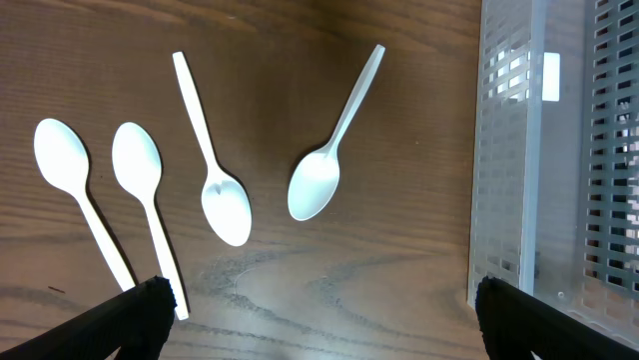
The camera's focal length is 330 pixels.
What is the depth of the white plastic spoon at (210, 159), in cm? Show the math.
Physical span ~ 17.2 cm
Opposite edges: (175, 53), (239, 245)
Span in pixels = sqrt((239 - 175)**2 + (245 - 53)**2) = 202 px
Distance = focal length * physical span / span in pixels = 330 * 17.2 / 202 = 28.1 cm
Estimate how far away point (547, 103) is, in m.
0.30
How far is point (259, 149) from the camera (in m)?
0.28
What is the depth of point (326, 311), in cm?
28.3
